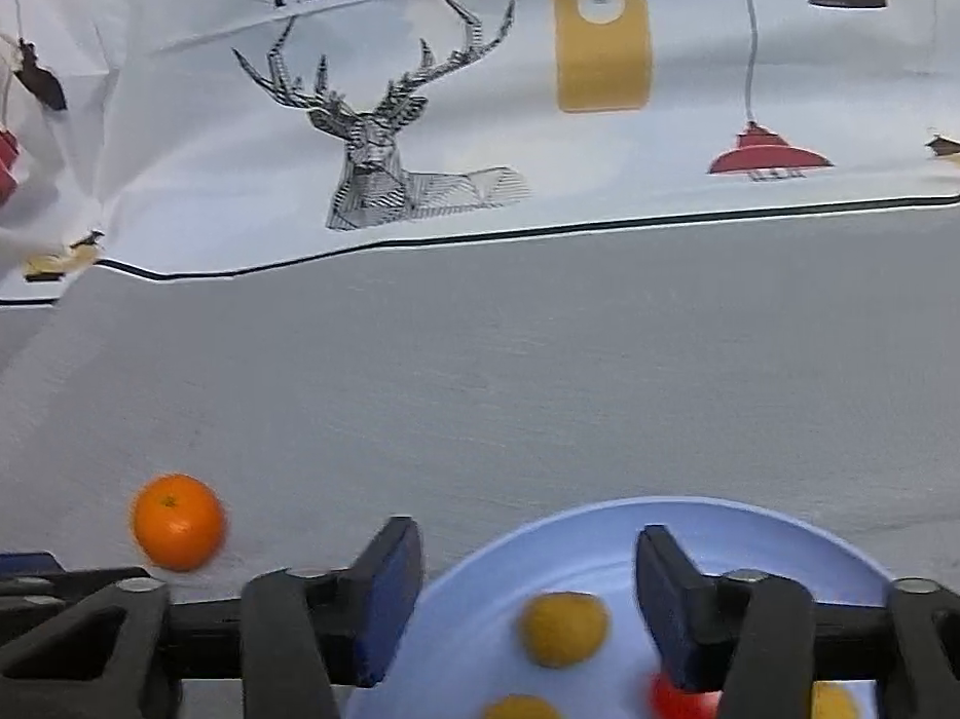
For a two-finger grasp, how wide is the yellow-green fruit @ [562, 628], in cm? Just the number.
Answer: 2.9
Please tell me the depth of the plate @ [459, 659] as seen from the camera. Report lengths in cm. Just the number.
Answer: 24.9
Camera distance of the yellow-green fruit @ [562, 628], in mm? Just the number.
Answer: 241
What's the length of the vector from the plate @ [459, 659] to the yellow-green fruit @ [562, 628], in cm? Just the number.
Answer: 3.9
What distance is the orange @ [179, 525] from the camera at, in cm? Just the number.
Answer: 27.6
